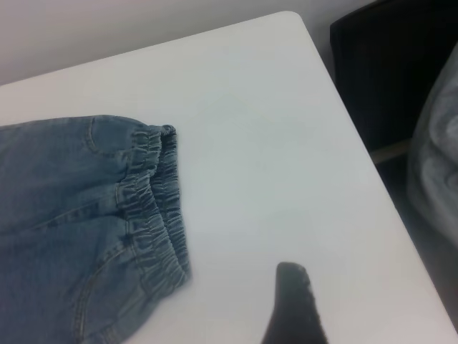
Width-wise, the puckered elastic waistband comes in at 6.4 cm.
